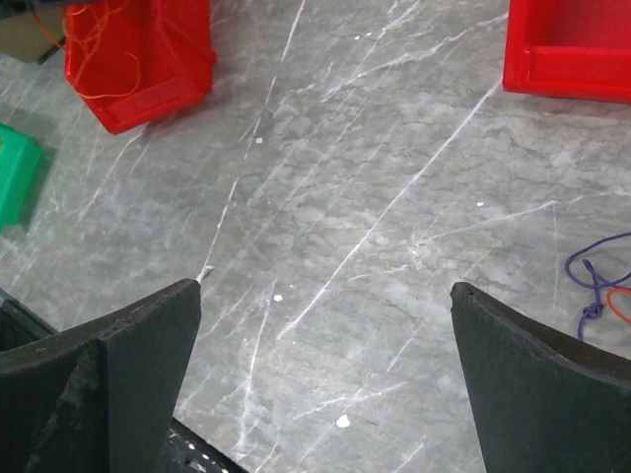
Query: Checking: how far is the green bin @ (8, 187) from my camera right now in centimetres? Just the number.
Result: 51.0
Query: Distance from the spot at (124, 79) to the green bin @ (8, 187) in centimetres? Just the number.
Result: 19.5
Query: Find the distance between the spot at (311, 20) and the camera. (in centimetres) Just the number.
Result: 38.5
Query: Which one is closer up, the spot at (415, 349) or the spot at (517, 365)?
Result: spot at (517, 365)
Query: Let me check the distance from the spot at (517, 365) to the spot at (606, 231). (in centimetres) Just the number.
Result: 21.0
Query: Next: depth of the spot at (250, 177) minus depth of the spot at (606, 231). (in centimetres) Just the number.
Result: 13.7
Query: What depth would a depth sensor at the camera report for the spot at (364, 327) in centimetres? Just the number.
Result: 31.1
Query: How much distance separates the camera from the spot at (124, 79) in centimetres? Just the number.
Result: 46.1
